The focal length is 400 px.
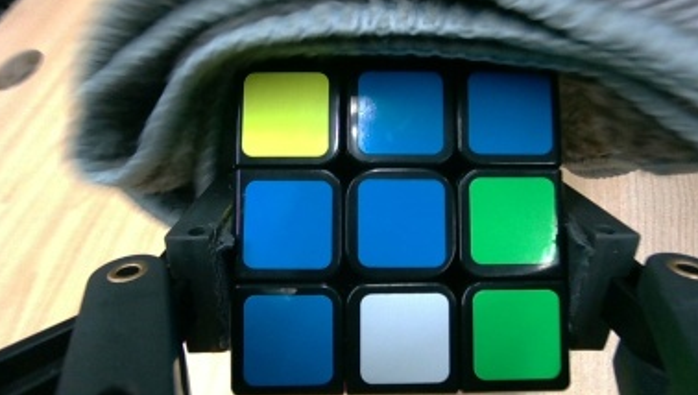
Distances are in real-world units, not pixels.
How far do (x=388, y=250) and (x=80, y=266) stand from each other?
0.222m

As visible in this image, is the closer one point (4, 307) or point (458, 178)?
point (458, 178)

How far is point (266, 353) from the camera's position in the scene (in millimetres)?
77

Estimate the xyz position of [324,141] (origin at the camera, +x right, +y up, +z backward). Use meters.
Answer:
(-0.005, 0.011, -0.081)

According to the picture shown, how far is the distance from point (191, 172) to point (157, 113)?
16 millimetres

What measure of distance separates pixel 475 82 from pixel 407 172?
0.077 ft

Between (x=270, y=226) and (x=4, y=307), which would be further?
(x=4, y=307)

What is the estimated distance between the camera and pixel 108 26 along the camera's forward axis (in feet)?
0.273

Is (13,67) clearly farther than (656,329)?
Yes

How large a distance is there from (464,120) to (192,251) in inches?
2.28

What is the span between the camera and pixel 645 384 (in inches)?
2.48

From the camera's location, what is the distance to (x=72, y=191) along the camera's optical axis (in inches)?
10.29

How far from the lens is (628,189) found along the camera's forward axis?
178 mm

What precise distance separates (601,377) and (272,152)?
0.147 metres

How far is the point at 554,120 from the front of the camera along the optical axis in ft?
0.263

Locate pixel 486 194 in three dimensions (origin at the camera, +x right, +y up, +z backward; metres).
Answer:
(0.027, 0.001, -0.079)

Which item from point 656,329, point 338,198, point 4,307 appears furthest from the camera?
point 4,307

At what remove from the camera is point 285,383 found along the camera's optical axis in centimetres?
7.7

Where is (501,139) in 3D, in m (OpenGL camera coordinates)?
(0.031, 0.012, -0.080)

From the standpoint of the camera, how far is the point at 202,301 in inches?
2.96

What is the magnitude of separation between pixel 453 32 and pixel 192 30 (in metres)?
0.054

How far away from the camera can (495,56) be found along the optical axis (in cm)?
8.3

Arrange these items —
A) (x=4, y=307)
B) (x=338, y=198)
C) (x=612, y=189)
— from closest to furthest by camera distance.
(x=338, y=198)
(x=612, y=189)
(x=4, y=307)
